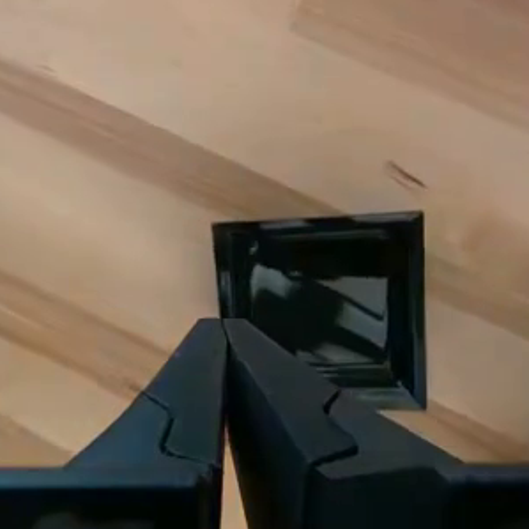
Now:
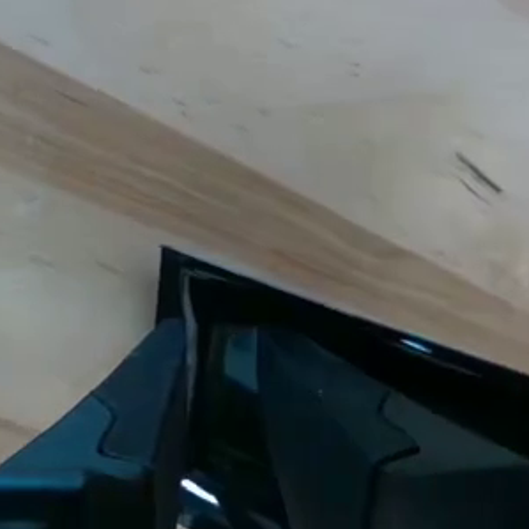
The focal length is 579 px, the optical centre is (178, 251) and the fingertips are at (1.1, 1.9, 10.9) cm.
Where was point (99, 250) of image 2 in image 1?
[179, 222]
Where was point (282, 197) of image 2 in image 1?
[283, 191]
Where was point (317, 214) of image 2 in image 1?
[305, 201]
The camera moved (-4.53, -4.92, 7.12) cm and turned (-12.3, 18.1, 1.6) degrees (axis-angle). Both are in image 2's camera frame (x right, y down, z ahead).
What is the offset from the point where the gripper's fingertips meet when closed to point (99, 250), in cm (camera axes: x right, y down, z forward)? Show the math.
Same point in image 1: (179, 222)
Lens distortion: small
Corrected for the turn = (179, 222) rotated by (12.3, -18.1, -1.6) degrees = (-17, 91)
Disparity in y = 91 - 250 = -159 px
Pixels from centre = 91 - 251 = -160 px
Depth = (focal length * move down - pixels from centre * move ahead) / disparity = (579 * (-4.92) - (-160) * 7.12) / (-159) = (-2848.68 - (-1139.2)) / (-159) = -1709.48 / (-159) = 10.8 cm
Right of the camera = (x - centre x) * depth / focal length = (99 - 178) * 10.8 / 579 = -1.5 cm
Down from the camera = (y - centre y) * depth / focal length = (250 - 251) * 10.8 / 579 = 0.0 cm
From the fingertips = (right, down, depth) - fingertips = (-1.5, 0.0, 10.8) - (1.1, 1.9, 10.9) = (-2.6, -1.9, -0.1) cm
Between the fingers? maybe
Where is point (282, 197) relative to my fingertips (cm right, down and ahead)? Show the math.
Same point in image 1: (283, 191)
Lens distortion: small
Corrected for the turn = (283, 191) rotated by (12.3, -18.1, -1.6) degrees = (95, 60)
Disparity in x = 95 - 282 = -187 px
Pixels from centre = 95 - 178 = -83 px
Depth = (focal length * move right - pixels from centre * move ahead) / disparity = (579 * (-4.53) - (-83) * 7.12) / (-187) = (-2622.87 - (-590.96)) / (-187) = -2031.91 / (-187) = 10.9 cm
Right of the camera = (x - centre x) * depth / focal length = (282 - 178) * 10.9 / 579 = 2.0 cm
Down from the camera = (y - centre y) * depth / focal length = (197 - 251) * 10.9 / 579 = -1.0 cm
From the fingertips = (right, down, depth) - fingertips = (2.0, -1.0, 10.9) - (1.1, 1.9, 10.9) = (0.9, -2.9, 0.0) cm
Between the fingers? no
